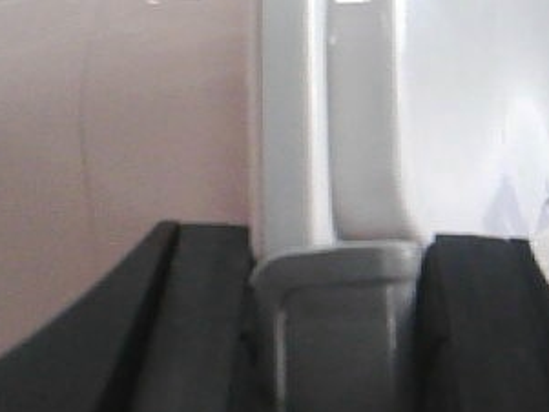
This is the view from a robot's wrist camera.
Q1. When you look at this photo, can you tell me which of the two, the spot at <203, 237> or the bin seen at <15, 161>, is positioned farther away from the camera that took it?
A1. the bin seen at <15, 161>

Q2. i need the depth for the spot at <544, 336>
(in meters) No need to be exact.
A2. 0.09 m

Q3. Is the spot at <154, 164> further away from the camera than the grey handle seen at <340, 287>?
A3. yes

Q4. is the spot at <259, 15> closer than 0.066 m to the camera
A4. no

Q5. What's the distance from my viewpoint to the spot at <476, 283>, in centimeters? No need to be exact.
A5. 10 cm

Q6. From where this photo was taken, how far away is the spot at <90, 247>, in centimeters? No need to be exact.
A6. 15 cm

